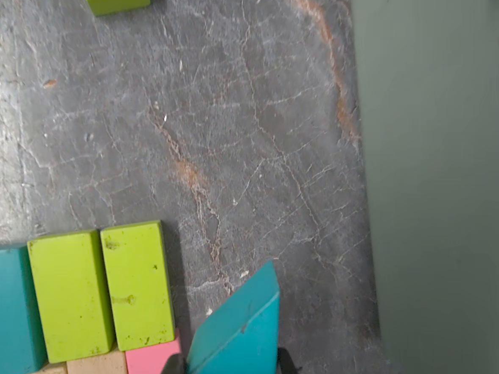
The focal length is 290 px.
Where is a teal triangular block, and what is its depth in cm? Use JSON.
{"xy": [231, 356], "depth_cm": 8.0}
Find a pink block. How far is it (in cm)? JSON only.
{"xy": [147, 360], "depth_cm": 15.4}
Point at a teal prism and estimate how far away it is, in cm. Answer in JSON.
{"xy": [2, 319], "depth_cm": 14.0}
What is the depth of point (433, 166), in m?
0.12
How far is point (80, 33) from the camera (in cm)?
14.7
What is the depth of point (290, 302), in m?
0.18
